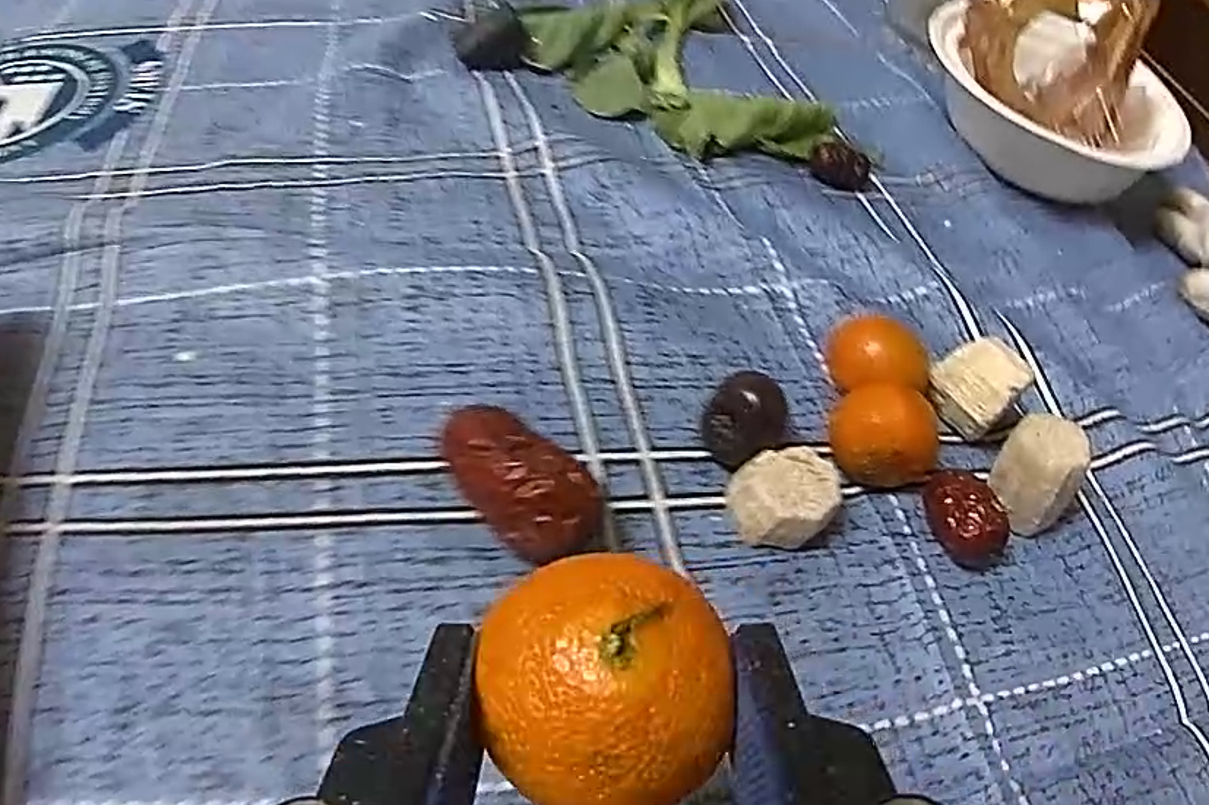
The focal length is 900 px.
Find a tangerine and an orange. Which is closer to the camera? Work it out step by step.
Tangerine: pixel (867, 351), depth ≈ 25.7 cm
Orange: pixel (598, 661), depth ≈ 10.4 cm
Comparison: 10.4 < 25.7
Closer: orange
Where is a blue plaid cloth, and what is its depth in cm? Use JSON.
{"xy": [249, 225], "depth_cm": 28.2}
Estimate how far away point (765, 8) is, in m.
0.511
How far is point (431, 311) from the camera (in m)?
0.265
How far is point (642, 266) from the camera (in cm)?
30.5
